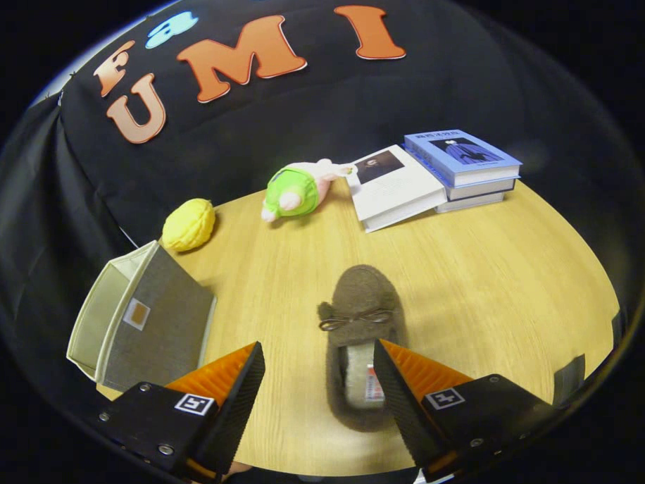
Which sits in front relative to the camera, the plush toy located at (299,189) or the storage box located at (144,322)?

The storage box.

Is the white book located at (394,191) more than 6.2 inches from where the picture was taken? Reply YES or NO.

YES.

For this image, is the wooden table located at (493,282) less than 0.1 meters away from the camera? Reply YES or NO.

NO.

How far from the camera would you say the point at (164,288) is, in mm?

275 millimeters.

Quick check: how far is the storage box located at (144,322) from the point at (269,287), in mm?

218 millimeters.

